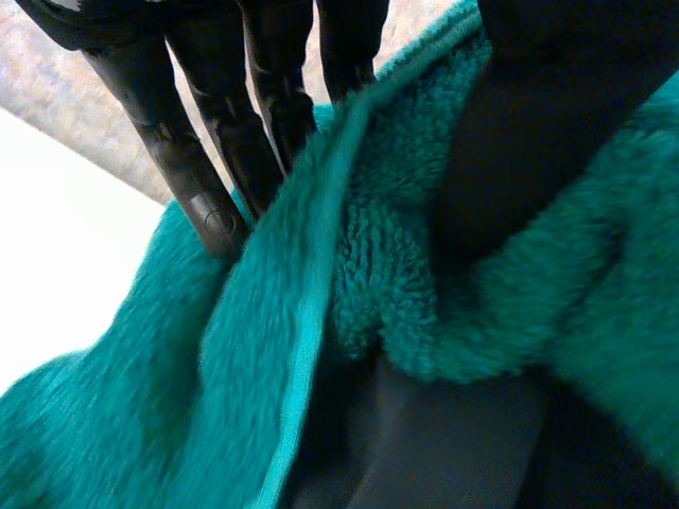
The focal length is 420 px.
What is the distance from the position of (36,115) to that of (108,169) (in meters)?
0.09

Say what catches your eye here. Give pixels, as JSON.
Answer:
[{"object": "teal towel", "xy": [318, 318]}, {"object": "dark garment", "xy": [424, 446]}]

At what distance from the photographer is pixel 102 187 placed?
0.46 metres

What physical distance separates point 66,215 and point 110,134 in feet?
0.34

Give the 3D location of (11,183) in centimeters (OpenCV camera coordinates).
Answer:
(-35.2, -7.9, 44.1)

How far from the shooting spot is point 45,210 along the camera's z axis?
0.45 metres

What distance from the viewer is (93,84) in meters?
0.45

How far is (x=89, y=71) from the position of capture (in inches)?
17.47

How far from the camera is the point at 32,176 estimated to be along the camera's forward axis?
44.4cm

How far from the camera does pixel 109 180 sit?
46.3cm

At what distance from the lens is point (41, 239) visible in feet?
1.46

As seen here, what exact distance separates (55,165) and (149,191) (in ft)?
0.31

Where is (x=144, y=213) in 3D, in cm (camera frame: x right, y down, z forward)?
(-21.9, -5.0, 46.4)

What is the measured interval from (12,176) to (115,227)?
0.382ft

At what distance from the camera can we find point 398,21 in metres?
0.47
